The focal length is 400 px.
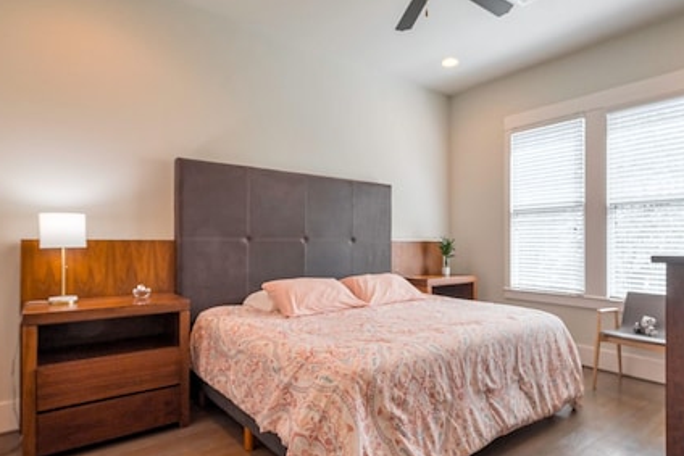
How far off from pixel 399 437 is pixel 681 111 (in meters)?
3.23

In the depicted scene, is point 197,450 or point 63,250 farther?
point 63,250

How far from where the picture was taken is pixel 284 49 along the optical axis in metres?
3.65

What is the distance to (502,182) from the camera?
163 inches

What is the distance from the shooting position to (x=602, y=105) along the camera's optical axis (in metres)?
3.26

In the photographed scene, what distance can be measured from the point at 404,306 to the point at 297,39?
249cm

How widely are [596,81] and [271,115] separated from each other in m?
2.89

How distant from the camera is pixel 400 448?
164cm

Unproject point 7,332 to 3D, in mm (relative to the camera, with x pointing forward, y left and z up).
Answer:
(2642, 1967, -636)

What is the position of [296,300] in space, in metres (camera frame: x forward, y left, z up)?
(2.72, 0.28, -0.49)

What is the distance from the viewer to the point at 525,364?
2168mm

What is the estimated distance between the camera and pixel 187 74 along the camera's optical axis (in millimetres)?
3211

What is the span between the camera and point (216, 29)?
3338 millimetres

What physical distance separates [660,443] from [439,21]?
325cm

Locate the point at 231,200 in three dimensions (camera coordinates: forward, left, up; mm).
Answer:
(3150, 801, 201)

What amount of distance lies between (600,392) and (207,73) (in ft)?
12.8

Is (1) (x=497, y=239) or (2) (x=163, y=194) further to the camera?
(1) (x=497, y=239)

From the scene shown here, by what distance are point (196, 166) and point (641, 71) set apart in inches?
142

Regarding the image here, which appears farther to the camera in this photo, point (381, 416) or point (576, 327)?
point (576, 327)

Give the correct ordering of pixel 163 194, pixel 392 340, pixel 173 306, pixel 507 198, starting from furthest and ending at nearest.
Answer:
1. pixel 507 198
2. pixel 163 194
3. pixel 173 306
4. pixel 392 340

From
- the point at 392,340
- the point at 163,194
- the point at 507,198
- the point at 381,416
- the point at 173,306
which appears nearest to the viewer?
the point at 381,416

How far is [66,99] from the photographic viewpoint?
280cm

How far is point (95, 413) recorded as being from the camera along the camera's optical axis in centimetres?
230
